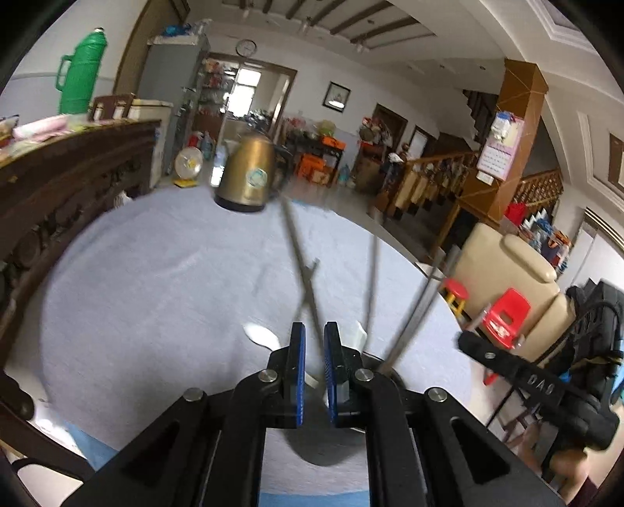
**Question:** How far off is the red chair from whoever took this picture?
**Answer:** approx. 131.5 centimetres

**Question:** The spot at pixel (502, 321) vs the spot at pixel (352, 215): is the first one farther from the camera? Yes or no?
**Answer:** no

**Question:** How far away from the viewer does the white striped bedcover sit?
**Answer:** I can't find the white striped bedcover in this picture.

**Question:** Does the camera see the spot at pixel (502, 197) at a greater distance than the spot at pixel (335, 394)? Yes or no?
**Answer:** yes

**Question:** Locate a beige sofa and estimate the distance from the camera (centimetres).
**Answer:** (507, 273), 141.1 centimetres

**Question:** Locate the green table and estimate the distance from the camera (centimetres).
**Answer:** I can't see the green table here.

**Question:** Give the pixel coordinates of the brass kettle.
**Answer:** (247, 180)

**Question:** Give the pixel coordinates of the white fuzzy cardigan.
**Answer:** I don't see any white fuzzy cardigan in this image.

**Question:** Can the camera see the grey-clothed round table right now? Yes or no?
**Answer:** yes

